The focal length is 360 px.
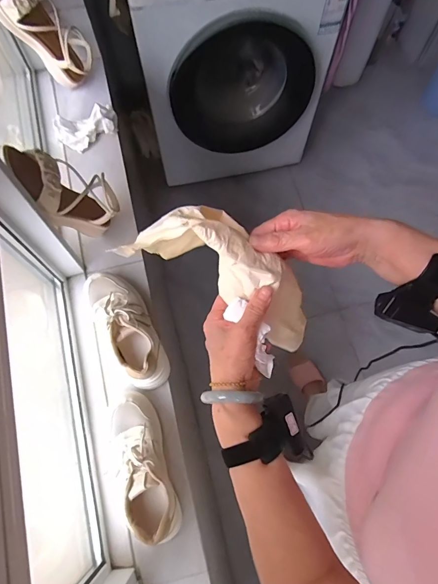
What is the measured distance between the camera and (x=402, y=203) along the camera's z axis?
167.4 centimetres

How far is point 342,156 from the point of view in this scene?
1.714 m

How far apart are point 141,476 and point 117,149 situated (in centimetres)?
73.5

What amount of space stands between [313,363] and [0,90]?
4.131ft

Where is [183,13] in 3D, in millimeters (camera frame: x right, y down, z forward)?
(-91, -704, 995)

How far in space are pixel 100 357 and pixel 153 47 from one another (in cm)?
87.9

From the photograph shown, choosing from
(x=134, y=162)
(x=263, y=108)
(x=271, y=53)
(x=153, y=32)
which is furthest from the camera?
(x=134, y=162)

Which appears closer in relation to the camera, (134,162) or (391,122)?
(134,162)

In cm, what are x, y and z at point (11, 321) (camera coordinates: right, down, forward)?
(-39.0, 5.8, 67.3)

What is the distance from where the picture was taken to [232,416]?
0.376 m

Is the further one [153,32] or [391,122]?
[391,122]

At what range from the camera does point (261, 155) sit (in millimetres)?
1614

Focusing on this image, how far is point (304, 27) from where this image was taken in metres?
1.087

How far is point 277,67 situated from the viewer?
1197 mm

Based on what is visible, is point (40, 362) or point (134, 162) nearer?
point (40, 362)

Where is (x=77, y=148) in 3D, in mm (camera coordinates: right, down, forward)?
(-336, -332, 888)

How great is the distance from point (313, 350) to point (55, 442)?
1.021 m

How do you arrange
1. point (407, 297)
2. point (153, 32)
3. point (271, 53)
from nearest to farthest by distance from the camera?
point (407, 297) → point (153, 32) → point (271, 53)

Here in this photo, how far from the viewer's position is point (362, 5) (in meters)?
1.450

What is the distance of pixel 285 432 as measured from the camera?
40.7cm

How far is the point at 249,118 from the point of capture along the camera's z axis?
132.1cm

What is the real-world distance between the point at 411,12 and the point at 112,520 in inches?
93.09

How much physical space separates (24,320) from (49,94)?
61.1cm
